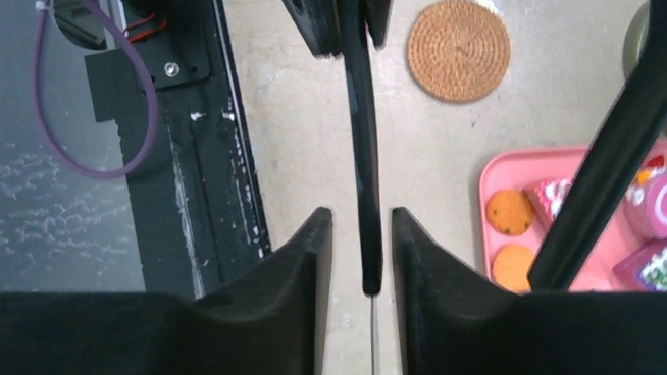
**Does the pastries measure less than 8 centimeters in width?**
Yes

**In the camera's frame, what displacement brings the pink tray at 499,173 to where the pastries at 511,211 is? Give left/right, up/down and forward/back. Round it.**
1 centimeter to the right; 3 centimeters down; 1 centimeter back

